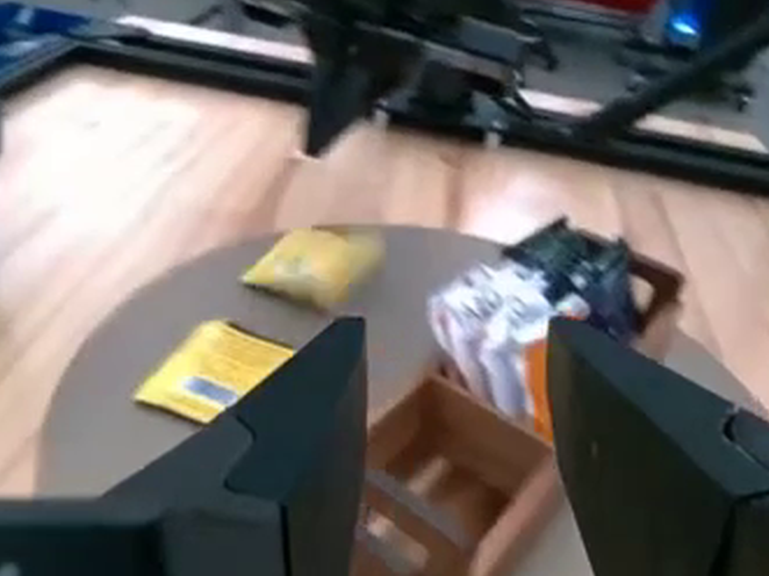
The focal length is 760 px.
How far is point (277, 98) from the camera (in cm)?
73.9
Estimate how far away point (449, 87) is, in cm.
70.6
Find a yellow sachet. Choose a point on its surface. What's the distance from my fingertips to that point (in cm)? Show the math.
Where the fingertips would meet: pixel (461, 356), depth ≈ 11.0 cm
Yellow sachet: pixel (317, 263), depth ≈ 47.4 cm
Ahead = object depth − fingertip depth = 47.4 − 11.0 = 36.4 cm
Right of the fingertips ≈ -5.7 cm
Down from the fingertips ≈ 0.5 cm
Distance = √(ahead² + right² + down²) = √(36.4² + (-5.7)² + 0.5²) = 36.8 cm
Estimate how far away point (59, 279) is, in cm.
43.9
